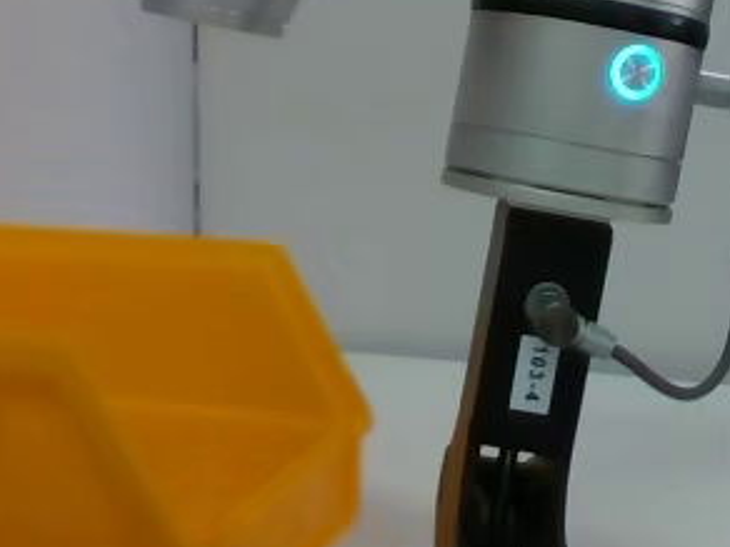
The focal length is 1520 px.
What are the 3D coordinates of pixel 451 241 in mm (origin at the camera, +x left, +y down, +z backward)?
(-48, -18, -850)

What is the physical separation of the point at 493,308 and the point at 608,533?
273mm

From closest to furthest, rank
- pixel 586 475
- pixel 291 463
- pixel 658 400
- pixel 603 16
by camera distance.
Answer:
pixel 603 16 < pixel 291 463 < pixel 586 475 < pixel 658 400

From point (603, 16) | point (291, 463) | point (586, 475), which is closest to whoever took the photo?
point (603, 16)

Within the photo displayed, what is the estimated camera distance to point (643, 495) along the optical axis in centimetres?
63.4

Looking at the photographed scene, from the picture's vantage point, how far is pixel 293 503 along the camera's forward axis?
48.3cm

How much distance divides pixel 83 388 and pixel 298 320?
0.425ft

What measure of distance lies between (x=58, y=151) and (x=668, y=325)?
0.331 meters

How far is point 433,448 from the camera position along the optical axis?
69.8 centimetres

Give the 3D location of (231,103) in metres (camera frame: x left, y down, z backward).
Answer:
(0.076, -0.097, -0.874)

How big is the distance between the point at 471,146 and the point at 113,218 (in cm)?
49.4

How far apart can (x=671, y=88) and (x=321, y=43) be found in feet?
1.753

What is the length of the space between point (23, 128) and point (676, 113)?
0.452m

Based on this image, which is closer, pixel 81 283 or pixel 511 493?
pixel 511 493

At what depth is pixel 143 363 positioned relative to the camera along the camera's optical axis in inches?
21.89

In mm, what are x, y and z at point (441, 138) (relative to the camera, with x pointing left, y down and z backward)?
(-42, -75, -839)

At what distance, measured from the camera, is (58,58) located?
744 millimetres

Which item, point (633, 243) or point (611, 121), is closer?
point (611, 121)

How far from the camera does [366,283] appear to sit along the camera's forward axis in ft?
2.863

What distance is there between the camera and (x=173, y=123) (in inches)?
33.96

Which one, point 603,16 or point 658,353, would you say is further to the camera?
point 658,353

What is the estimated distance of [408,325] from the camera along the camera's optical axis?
870 mm

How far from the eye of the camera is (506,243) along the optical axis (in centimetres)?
34.4
